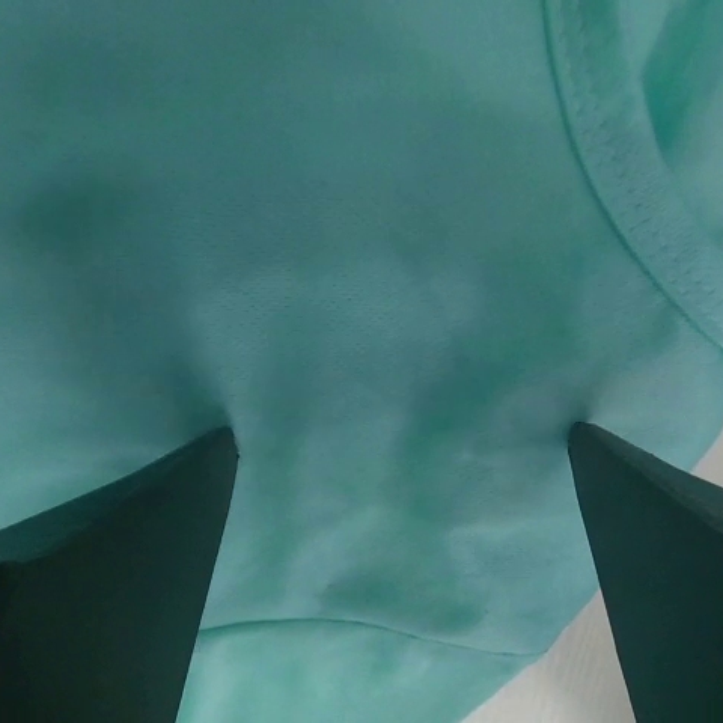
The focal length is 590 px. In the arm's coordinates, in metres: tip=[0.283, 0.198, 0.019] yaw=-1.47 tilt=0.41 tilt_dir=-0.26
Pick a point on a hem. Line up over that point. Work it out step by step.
Hem: pixel (360, 624)
Where the gripper would land: (400, 432)
Error right in the picture ≈ -0.014 m
Error up in the picture ≈ -0.076 m
Picture right, in the arm's axes = (cos(yaw), sin(yaw)) = (cos(-1.47), sin(-1.47)) = (0.101, -0.995)
Picture up, in the arm's axes = (-sin(yaw), cos(yaw)) = (0.995, 0.101)
Move = error right * picture right + error up * picture up = -0.014 * (0.101, -0.995) + (-0.076) * (0.995, 0.101) = (-0.077, 0.006) m
Goal = tip + move = (0.283, 0.198) + (-0.077, 0.006) = (0.206, 0.204) m
Distance to move = sqrt((-0.077)^2 + 0.006^2) = 0.077 m
Lined up before moving (within 0.02 m)? 0.077 >= 0.02, so no
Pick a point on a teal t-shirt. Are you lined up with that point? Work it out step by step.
Teal t-shirt: pixel (375, 228)
Where the gripper would land: (400, 432)
Error right in the picture ≈ -0.005 m
Error up in the picture ≈ 0.054 m
Picture right, in the arm's axes = (cos(yaw), sin(yaw)) = (cos(-1.47), sin(-1.47)) = (0.101, -0.995)
Picture up, in the arm's axes = (-sin(yaw), cos(yaw)) = (0.995, 0.101)
Move = error right * picture right + error up * picture up = -0.005 * (0.101, -0.995) + 0.054 * (0.995, 0.101) = (0.053, 0.010) m
Goal = tip + move = (0.283, 0.198) + (0.053, 0.010) = (0.336, 0.208) m
Distance to move = sqrt(0.053^2 + 0.010^2) = 0.054 m
Lined up (within 0.02 m)? 0.054 >= 0.02, so no
